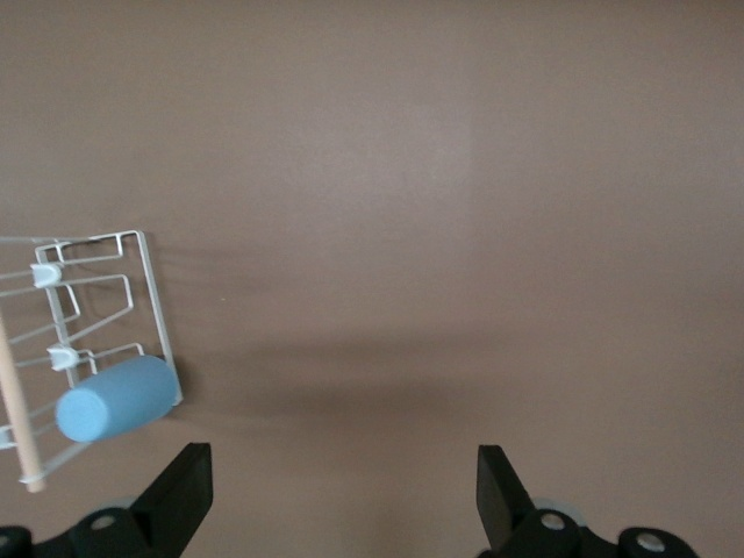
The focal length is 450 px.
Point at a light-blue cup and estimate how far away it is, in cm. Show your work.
Position in the image: (130, 394)
Opposite edges: (103, 370), (129, 429)
Apparent size = √((129 − 103)² + (429 − 370)²) = 64 px
True size ≈ 6.7 cm
Distance from the camera = focal length × true size / apparent size = 450 × 6.7 / 64 = 47.1 cm
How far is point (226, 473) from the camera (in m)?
0.601
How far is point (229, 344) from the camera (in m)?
0.579
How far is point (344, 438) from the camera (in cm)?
59.4
